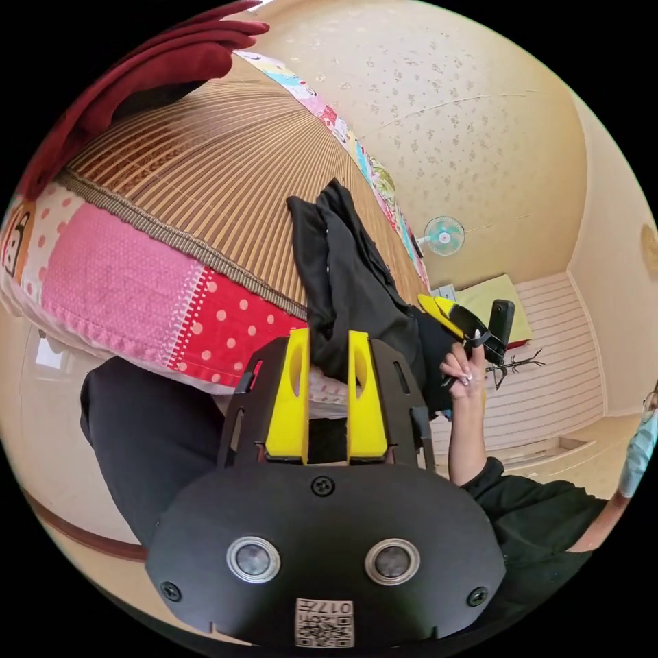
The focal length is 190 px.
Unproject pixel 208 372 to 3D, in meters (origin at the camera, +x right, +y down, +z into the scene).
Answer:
(-0.114, 0.032, 0.152)

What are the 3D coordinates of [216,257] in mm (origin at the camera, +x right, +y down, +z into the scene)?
(-103, -70, 142)

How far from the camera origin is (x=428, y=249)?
2.05 meters

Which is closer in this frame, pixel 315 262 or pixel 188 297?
pixel 188 297

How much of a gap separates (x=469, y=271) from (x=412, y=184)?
5.497 feet

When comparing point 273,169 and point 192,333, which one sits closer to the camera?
point 192,333

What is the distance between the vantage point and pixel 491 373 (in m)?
2.40

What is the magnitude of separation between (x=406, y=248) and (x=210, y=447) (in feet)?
4.94

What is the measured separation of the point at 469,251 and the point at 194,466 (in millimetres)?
3038

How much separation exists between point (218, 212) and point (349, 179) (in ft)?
2.10

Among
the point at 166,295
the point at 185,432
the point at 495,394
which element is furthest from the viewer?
the point at 495,394

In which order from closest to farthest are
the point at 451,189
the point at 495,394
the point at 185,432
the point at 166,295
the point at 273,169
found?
the point at 166,295, the point at 185,432, the point at 273,169, the point at 451,189, the point at 495,394

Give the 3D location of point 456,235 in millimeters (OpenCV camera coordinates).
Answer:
(1238, -1029, 1547)

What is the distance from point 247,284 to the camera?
16.7cm

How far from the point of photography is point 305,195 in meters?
0.29

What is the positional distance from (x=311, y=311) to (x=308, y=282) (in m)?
0.04

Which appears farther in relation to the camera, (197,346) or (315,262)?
(315,262)

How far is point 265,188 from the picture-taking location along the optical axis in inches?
8.33

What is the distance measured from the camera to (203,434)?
0.18 m

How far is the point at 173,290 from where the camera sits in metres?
0.12

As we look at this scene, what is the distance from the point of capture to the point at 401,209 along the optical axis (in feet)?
5.61

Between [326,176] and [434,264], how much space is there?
8.317 feet

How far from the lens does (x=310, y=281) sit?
0.23m
